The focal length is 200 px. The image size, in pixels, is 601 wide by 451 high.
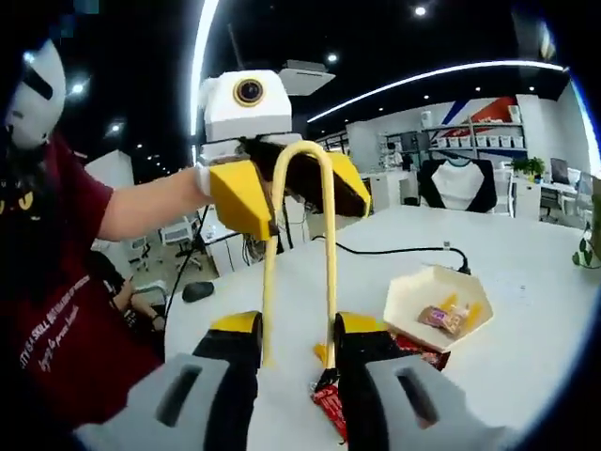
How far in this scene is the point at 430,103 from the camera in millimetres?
3490

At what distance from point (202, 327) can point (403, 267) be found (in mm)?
489

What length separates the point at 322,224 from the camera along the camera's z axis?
11.417 feet

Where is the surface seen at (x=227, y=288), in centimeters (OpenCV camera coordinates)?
(-19.3, 17.8, 50.1)

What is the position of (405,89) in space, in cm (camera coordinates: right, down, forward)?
(250.2, -313.9, 330.9)

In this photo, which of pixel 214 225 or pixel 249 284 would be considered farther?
pixel 214 225

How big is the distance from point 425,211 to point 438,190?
0.651ft

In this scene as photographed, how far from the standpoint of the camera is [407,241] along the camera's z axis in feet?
1.84

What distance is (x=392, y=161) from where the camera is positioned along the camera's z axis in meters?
3.94

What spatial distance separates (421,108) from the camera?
3.69 metres

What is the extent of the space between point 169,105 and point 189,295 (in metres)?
3.75

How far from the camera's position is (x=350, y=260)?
53.5cm

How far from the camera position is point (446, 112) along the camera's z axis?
3.19 meters

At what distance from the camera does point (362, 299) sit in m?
0.36

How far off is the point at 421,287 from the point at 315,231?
281.8 centimetres

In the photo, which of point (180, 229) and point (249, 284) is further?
point (180, 229)

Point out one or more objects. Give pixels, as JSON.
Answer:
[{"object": "red bar", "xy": [331, 409]}, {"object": "desk", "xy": [526, 310]}]

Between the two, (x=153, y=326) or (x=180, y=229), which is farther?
(x=180, y=229)
